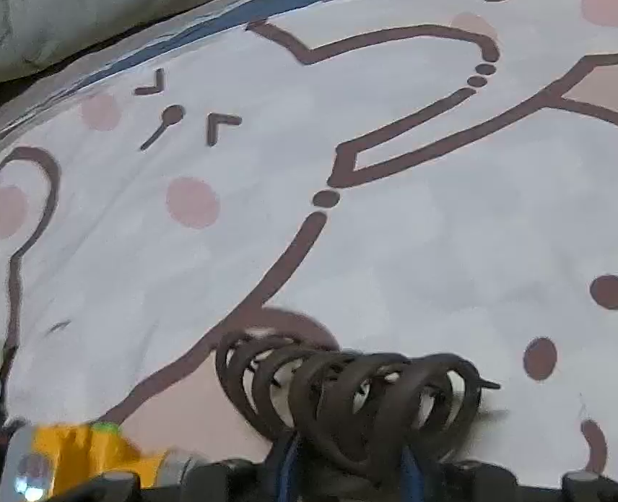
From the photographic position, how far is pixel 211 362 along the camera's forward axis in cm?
24.1

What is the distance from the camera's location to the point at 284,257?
0.26 meters

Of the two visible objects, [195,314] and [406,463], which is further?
[195,314]

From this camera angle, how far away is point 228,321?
0.826ft

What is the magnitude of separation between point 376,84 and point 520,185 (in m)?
0.12

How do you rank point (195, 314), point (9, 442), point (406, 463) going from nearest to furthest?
1. point (406, 463)
2. point (9, 442)
3. point (195, 314)

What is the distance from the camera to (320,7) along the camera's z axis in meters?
0.37

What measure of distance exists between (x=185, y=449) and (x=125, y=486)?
140 mm

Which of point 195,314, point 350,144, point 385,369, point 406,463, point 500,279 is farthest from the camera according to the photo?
point 350,144

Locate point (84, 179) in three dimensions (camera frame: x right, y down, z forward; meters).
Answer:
(-0.153, -0.051, 0.345)

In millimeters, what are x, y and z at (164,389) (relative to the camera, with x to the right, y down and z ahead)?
(-68, 63, 240)

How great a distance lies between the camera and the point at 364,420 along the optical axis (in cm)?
13.6

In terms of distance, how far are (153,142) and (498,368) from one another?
0.26 meters

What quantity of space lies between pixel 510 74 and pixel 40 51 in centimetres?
49.3

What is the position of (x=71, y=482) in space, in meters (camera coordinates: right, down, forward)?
(-0.086, 0.079, 0.165)

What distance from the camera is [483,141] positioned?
0.27 meters

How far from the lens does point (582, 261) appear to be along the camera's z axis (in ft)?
0.69

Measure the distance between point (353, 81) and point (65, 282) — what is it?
0.21 metres

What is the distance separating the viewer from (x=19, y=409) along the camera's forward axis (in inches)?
10.28

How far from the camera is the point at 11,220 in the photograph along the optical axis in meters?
0.35

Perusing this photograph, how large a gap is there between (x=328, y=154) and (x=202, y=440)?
0.542ft

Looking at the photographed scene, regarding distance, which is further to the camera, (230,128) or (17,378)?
(230,128)

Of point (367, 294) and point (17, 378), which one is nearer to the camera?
point (367, 294)
